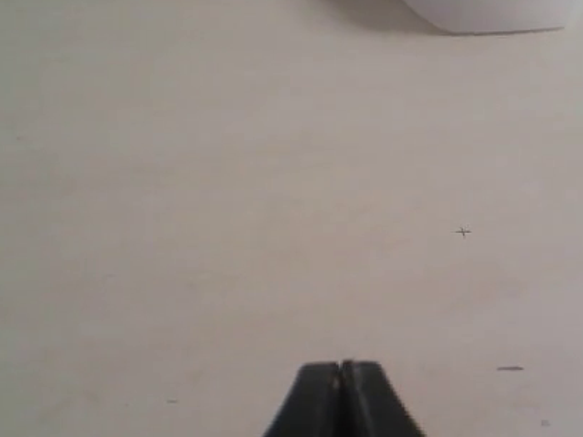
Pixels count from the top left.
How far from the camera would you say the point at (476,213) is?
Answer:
Roughly 442 millimeters.
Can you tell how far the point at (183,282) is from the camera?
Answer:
Roughly 362 millimeters.
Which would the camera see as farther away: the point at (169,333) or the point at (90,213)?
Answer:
The point at (90,213).
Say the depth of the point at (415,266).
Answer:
Roughly 394 millimeters.
